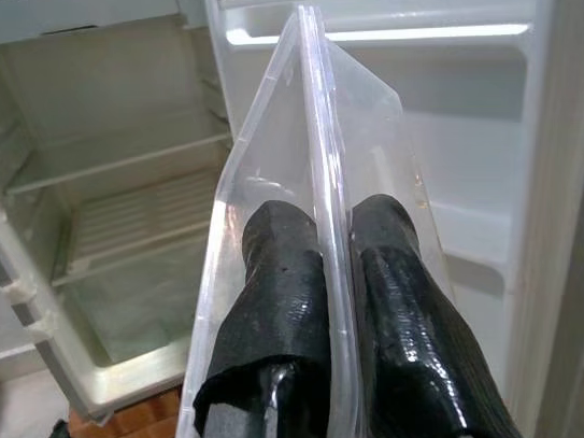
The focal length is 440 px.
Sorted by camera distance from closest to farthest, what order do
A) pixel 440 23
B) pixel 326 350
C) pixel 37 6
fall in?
1. pixel 326 350
2. pixel 440 23
3. pixel 37 6

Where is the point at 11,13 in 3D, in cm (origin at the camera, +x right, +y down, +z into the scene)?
(-36.0, -26.4, 54.8)

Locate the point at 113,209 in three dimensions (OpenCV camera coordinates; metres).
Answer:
(-0.361, -0.021, 0.880)

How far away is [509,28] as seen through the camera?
11.12 inches

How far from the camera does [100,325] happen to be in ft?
2.65

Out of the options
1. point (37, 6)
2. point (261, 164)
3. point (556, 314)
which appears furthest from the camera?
point (37, 6)

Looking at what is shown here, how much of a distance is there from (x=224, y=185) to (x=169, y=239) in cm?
64.0

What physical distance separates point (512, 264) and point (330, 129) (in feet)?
1.05

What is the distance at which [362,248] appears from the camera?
7.3 centimetres

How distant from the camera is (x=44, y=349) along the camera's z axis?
0.68 meters

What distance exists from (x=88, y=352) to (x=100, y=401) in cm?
9.0

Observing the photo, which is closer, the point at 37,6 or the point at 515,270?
the point at 515,270

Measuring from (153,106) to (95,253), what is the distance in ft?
1.06

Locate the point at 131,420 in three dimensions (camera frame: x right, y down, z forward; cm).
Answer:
(-30.3, 38.1, 83.5)

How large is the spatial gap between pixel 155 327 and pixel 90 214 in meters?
0.26

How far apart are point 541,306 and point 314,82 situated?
36.3 centimetres

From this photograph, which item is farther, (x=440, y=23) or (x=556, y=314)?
(x=556, y=314)

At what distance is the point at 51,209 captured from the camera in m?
0.82

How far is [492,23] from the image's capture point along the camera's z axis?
295 mm

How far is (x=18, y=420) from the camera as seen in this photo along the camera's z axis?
1.04 metres

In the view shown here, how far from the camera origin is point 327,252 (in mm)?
76

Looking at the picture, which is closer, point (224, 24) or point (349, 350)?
point (349, 350)

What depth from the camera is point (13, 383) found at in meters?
1.14
